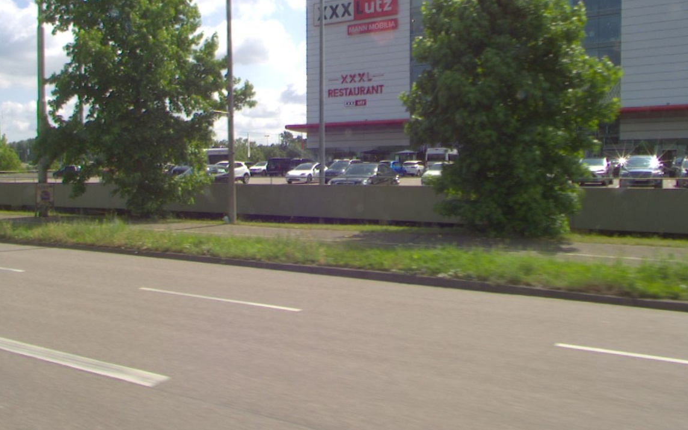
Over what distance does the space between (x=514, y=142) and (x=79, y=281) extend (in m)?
9.73

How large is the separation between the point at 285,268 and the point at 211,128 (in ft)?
37.8

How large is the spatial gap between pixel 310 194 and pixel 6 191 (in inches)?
827

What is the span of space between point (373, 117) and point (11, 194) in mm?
53201

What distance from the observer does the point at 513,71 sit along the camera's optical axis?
1343 cm

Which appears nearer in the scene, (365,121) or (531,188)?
(531,188)

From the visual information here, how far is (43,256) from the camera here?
39.8 ft

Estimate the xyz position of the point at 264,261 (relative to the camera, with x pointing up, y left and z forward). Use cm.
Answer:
(-84, 151, 1115)

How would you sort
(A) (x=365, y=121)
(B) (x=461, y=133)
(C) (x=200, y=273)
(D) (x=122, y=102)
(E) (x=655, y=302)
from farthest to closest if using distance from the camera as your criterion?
(A) (x=365, y=121)
(D) (x=122, y=102)
(B) (x=461, y=133)
(C) (x=200, y=273)
(E) (x=655, y=302)

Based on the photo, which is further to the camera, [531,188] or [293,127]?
[293,127]

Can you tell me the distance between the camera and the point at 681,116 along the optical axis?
63650 millimetres

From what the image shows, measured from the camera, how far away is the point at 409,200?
22074mm

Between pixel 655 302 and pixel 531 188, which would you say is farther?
pixel 531 188

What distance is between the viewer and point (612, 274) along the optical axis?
8836mm

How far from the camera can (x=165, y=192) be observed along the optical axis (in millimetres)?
20894

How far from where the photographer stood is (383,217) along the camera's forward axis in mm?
22612

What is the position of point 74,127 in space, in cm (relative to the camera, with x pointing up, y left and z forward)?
(280, 899, 1898)

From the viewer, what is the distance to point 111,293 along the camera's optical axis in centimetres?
830

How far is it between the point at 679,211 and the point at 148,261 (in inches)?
601

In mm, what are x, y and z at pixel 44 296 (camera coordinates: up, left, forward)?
(-1089, 4173, 8003)

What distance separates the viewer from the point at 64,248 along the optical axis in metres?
13.7

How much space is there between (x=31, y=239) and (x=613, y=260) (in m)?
13.2

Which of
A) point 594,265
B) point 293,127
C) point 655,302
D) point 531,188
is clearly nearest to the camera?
point 655,302
